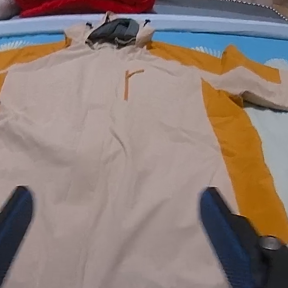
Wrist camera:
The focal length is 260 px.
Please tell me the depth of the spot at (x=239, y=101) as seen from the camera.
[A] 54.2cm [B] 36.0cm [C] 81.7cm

A

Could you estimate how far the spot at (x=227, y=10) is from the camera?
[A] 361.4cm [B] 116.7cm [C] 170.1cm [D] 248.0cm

B

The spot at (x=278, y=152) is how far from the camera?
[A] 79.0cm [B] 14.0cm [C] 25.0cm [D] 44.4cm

D

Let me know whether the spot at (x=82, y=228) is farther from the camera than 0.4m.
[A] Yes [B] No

B

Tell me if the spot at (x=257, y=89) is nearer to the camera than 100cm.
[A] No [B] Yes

B

